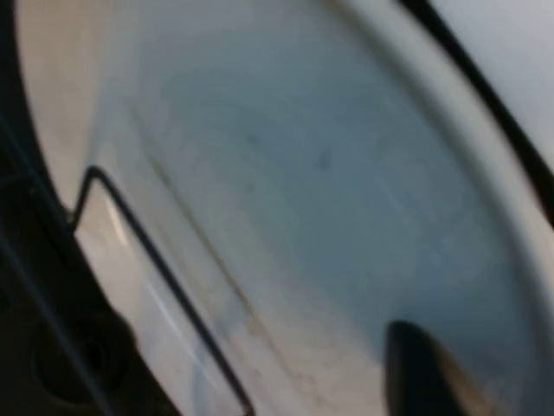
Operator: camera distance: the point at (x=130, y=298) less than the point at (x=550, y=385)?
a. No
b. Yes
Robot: a
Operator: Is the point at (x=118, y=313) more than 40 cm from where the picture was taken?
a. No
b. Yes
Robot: a
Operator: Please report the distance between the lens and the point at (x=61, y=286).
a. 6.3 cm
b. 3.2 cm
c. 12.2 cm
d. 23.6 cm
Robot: d
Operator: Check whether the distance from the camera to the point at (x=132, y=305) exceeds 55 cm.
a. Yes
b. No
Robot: b
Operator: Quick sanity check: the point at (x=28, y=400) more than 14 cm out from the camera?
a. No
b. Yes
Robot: b
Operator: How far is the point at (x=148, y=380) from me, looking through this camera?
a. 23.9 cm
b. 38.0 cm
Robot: a
